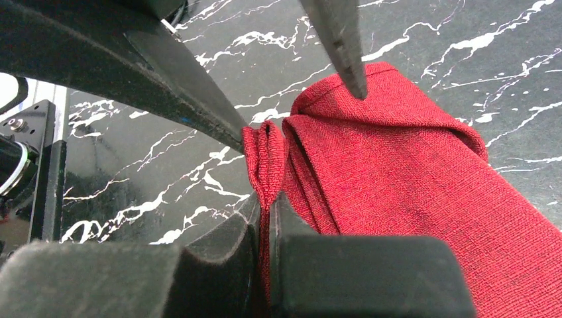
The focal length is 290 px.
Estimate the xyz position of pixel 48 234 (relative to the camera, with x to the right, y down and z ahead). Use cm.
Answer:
(-18.5, 5.8, 22.5)

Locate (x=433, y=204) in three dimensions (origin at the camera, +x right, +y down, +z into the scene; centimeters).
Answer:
(7.9, 2.2, 15.0)

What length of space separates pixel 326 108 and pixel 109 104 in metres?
0.236

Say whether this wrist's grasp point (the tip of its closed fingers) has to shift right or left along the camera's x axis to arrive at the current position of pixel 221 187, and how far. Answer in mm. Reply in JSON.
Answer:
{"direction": "left", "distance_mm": 35}

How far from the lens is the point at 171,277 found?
3.6cm

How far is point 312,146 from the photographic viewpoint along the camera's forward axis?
7.14 inches

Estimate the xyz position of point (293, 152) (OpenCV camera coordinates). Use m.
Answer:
(0.007, -0.006, 0.184)

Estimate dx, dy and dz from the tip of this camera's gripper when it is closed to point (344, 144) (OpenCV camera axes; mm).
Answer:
(47, -29, 30)

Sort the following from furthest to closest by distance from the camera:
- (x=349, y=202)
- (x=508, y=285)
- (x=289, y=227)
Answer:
(x=349, y=202) > (x=508, y=285) > (x=289, y=227)

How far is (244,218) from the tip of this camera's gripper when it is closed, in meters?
0.048

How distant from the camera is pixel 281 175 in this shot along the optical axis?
0.398 feet

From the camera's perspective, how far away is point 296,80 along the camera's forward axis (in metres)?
0.236

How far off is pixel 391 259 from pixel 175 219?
190mm

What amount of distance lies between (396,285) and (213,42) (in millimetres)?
311

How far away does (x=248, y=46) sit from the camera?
0.907 feet

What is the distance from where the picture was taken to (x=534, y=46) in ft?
0.625

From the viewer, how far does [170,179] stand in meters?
0.219

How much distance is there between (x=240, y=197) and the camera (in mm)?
194

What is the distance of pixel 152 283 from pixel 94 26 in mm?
69

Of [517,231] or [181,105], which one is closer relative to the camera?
[181,105]

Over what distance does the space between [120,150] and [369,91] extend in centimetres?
21.3

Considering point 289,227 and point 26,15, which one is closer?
point 26,15

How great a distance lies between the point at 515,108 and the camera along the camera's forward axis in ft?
0.565

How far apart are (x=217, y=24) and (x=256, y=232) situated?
277 millimetres

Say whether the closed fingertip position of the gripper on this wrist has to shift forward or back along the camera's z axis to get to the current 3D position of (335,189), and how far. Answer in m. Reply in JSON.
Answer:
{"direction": "forward", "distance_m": 0.019}

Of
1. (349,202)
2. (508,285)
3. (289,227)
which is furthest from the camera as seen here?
(349,202)

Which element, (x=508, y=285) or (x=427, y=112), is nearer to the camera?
(x=508, y=285)
